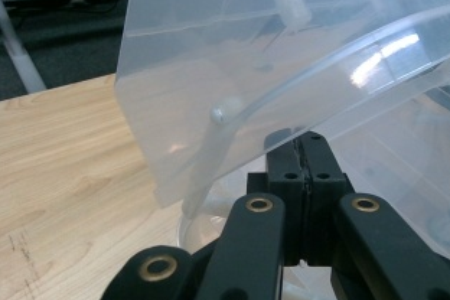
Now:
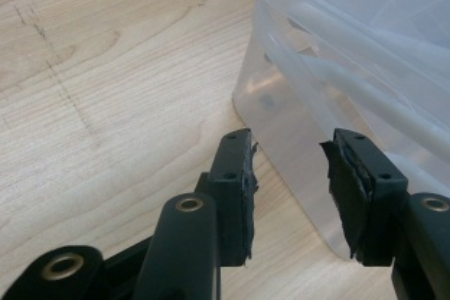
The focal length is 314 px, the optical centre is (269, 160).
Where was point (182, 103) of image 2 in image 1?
hidden
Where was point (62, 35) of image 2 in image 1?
[44, 253]
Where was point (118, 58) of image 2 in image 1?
[88, 266]
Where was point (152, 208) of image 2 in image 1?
out of view
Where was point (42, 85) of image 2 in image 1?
out of view
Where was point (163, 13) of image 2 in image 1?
[130, 219]
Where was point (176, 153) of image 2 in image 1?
out of view
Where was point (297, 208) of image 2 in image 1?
out of view
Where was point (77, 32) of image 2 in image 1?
[56, 248]
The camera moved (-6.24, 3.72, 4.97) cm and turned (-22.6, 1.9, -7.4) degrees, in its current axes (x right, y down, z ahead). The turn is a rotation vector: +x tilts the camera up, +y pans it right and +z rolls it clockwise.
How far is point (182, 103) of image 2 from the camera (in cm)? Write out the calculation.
In image 1: hidden, so can't triangulate
Depth by eye ≈ 23.9 cm
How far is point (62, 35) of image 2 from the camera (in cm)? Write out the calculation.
In image 1: (44, 253)
Lens distortion: small
With the camera's turn undone = (44, 253) rotated by (22.6, -1.9, 7.4) degrees = (30, 97)
Shift in y = 97 - 35 = 62 px
Pixels from centre = 97 - 160 = -63 px
Depth = (focal length · move down - pixels from centre · move ahead) / shift = (314 · 3.72 - (-63) · 4.97) / 62 = (1168.08 - (-313.11)) / 62 = 1481.19 / 62 = 23.9 cm
